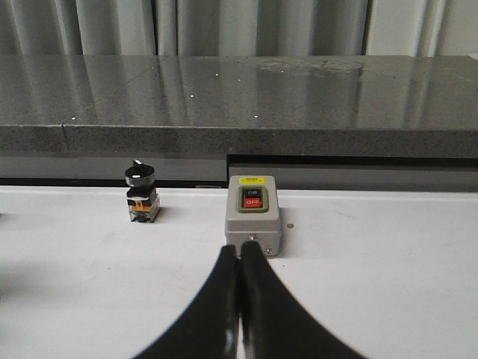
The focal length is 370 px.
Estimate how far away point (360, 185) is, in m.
0.53
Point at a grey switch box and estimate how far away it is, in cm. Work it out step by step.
Location: (252, 217)
Edge pixels: (226, 216), (279, 216)
Span in the image = 279 - 226 = 53 px
Real span: about 5.5 cm
Depth = focal length * real span / span in the image = 370 * 5.5 / 53 = 38.4 cm
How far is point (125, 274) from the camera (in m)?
0.38
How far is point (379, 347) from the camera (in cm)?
29.8
